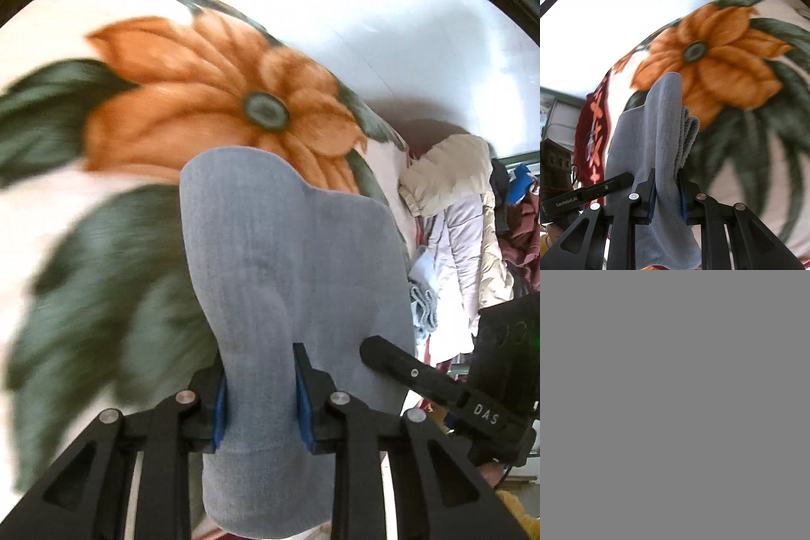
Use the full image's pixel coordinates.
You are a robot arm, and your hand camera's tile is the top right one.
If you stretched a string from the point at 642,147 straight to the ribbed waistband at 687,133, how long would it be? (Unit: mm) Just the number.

67

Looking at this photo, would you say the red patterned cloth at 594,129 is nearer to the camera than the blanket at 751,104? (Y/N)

N

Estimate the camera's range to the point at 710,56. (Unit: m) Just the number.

0.265

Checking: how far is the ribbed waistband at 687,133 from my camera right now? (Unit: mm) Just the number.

132

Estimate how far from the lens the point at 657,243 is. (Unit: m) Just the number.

0.092

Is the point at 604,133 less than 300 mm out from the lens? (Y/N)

N

